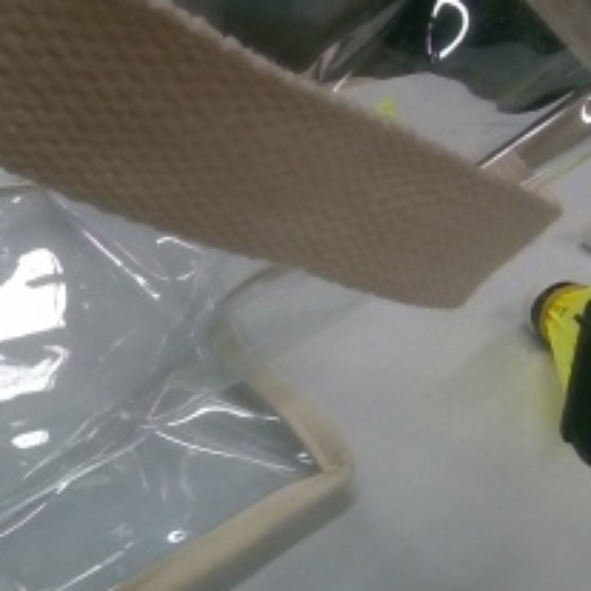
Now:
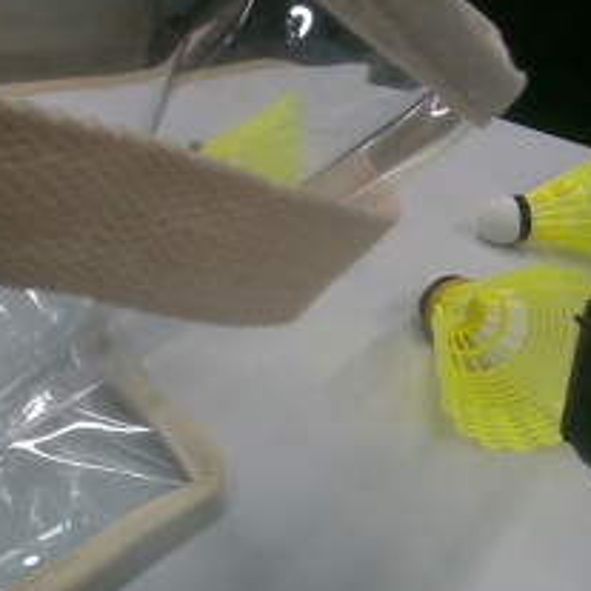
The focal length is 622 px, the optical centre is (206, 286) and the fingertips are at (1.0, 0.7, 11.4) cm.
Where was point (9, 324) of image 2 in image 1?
[130, 322]
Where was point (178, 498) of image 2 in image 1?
[309, 486]
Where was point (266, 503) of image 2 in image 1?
[394, 496]
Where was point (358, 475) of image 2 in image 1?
[481, 473]
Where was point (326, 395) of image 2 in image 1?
[444, 396]
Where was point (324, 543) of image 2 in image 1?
[454, 538]
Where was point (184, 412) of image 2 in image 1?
[311, 406]
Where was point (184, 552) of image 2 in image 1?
[316, 538]
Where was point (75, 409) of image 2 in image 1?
[205, 398]
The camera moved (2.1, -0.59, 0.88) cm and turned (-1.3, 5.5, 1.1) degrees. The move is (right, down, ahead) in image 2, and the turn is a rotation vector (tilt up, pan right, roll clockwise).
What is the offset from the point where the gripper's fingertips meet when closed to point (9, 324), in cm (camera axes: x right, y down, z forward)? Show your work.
Match in image 1: (130, 322)
Lens distortion: small
Corrected for the turn = (130, 322) rotated by (1.3, -5.5, -1.1) degrees = (69, 310)
Disparity in x = 69 - 9 = 60 px
Pixels from centre = 69 - 206 = -137 px
Depth = (focal length * move right - pixels from centre * move ahead) / disparity = (622 * 2.1 - (-137) * 0.88) / 60 = (1306.2 - (-120.56)) / 60 = 1426.76 / 60 = 23.8 cm
Right of the camera = (x - centre x) * depth / focal length = (9 - 206) * 23.8 / 622 = -7.5 cm
Down from the camera = (y - centre y) * depth / focal length = (324 - 286) * 23.8 / 622 = 1.5 cm
Offset = (right, down, depth) - fingertips = (-7.5, 1.5, 23.8) - (1.0, 0.7, 11.4) = (-8.5, 0.8, 12.4) cm
Between the fingers? no
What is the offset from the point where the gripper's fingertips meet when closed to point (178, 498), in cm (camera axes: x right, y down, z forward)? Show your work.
Match in image 1: (309, 486)
Lens distortion: small
Corrected for the turn = (309, 486) rotated by (1.3, -5.5, -1.1) degrees = (252, 467)
Disparity in x = 252 - 178 = 74 px
Pixels from centre = 252 - 206 = 46 px
Depth = (focal length * move right - pixels from centre * move ahead) / disparity = (622 * 2.1 - 46 * 0.88) / 74 = (1306.2 - 40.48) / 74 = 1265.72 / 74 = 17.1 cm
Right of the camera = (x - centre x) * depth / focal length = (178 - 206) * 17.1 / 622 = -0.8 cm
Down from the camera = (y - centre y) * depth / focal length = (498 - 286) * 17.1 / 622 = 5.8 cm
Offset = (right, down, depth) - fingertips = (-0.8, 5.8, 17.1) - (1.0, 0.7, 11.4) = (-1.8, 5.1, 5.7) cm
Between the fingers? no
